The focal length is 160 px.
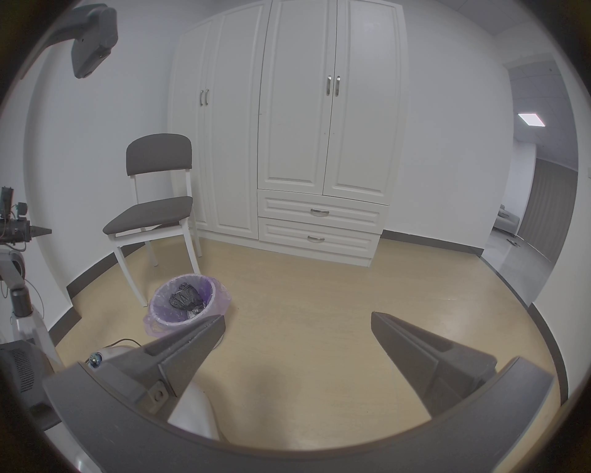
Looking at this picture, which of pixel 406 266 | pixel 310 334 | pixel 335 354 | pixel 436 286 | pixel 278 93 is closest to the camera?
pixel 335 354

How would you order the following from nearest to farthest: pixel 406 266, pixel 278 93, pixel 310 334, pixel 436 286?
1. pixel 310 334
2. pixel 278 93
3. pixel 436 286
4. pixel 406 266

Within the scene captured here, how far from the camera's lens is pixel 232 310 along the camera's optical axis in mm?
679

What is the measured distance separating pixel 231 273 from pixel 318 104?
106.0 centimetres

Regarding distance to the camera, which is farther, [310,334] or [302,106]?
[302,106]

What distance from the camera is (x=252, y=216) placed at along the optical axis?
1052 millimetres

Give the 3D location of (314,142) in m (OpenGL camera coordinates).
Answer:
(0.102, 0.504, -0.775)

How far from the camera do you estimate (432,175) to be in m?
1.112

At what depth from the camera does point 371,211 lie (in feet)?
2.850

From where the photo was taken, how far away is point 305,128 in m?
0.750

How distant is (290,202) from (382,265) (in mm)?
795

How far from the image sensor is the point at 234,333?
0.572 meters

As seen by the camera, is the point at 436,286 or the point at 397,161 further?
the point at 436,286

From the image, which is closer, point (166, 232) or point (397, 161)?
point (166, 232)

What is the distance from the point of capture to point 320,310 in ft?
2.365

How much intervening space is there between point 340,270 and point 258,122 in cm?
102.6

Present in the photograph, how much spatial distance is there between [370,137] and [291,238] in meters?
0.763

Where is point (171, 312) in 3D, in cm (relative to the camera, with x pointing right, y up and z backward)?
(-43.3, -26.3, -43.3)

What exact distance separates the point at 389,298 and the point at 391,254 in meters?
0.549

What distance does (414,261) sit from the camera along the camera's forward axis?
44.68 inches

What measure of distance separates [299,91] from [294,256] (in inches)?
39.99

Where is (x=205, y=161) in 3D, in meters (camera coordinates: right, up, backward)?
(-0.611, 0.511, -0.934)

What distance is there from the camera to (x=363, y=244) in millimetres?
970
